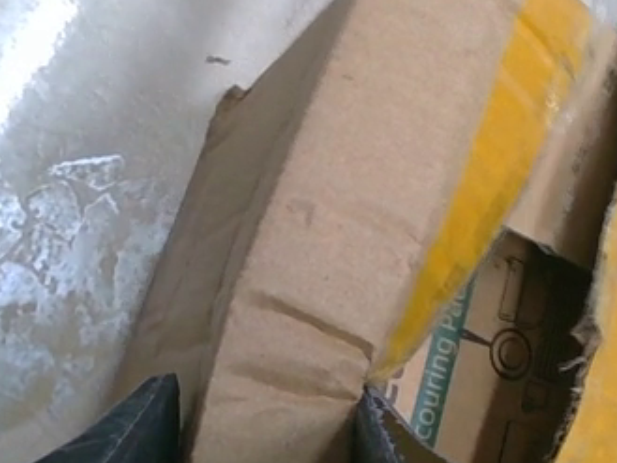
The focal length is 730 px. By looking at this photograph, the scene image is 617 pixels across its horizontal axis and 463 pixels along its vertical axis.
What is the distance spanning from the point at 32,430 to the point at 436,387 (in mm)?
132

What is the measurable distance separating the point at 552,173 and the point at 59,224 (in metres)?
0.158

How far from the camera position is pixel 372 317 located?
5.25 inches

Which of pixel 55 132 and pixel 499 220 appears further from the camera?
pixel 55 132

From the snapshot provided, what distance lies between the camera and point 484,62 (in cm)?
15.5

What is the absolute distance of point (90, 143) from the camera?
0.830 ft

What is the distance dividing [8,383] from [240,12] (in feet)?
0.529

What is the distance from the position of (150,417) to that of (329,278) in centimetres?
3.9

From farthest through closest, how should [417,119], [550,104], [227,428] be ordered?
1. [550,104]
2. [417,119]
3. [227,428]

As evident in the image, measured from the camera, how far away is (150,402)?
123mm

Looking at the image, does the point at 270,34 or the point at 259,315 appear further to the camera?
the point at 270,34

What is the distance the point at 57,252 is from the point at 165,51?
0.084 metres

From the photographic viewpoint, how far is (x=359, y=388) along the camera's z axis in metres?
0.130

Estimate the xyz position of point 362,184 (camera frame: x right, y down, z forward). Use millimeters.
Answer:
(10, -9, 137)

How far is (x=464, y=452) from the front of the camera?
18.0 centimetres

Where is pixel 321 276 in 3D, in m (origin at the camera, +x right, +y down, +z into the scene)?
(0.002, 0.008, 0.131)

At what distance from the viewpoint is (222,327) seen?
0.404 feet

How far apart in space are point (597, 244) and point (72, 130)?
0.565ft

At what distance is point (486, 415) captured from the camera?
0.183m

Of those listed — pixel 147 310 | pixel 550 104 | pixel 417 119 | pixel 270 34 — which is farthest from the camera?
pixel 270 34

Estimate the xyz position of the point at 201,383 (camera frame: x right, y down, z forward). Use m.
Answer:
(-0.018, 0.025, 0.121)

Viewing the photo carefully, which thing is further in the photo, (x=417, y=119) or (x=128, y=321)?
(x=128, y=321)

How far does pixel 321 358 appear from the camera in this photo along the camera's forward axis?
128 millimetres
